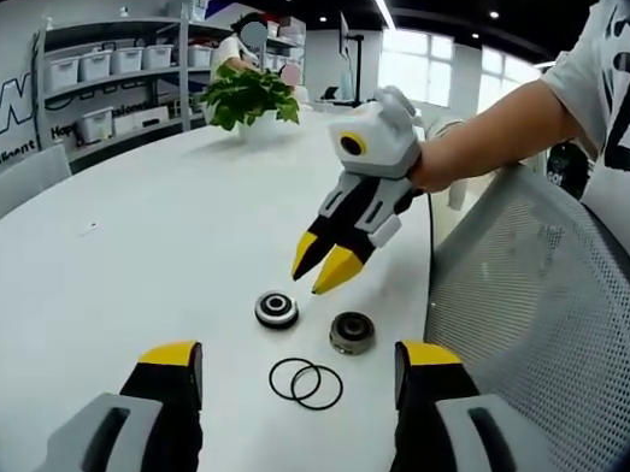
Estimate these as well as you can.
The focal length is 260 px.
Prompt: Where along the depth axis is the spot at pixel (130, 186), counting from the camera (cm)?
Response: 54.1 centimeters.

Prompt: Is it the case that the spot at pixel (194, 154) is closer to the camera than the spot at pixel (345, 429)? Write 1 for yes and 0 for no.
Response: 0

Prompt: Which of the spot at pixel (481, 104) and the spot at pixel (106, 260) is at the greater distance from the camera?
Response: The spot at pixel (481, 104).

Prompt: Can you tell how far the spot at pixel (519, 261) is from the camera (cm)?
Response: 20.7 centimeters.

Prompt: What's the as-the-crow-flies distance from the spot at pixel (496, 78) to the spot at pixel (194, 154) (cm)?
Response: 556.9 centimeters.

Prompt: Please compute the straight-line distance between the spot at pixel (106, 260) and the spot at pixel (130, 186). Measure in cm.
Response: 34.1 centimeters.

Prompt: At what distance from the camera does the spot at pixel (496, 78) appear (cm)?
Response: 335.4 centimeters.

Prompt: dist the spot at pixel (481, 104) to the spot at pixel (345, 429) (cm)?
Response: 563.5 centimeters.

